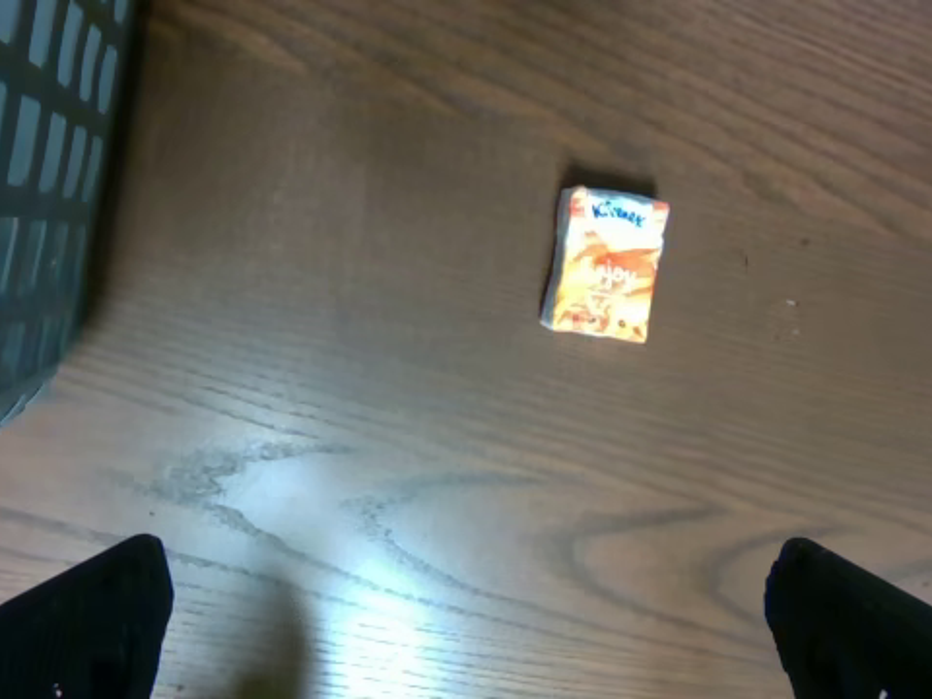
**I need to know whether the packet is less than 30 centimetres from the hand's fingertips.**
Yes.

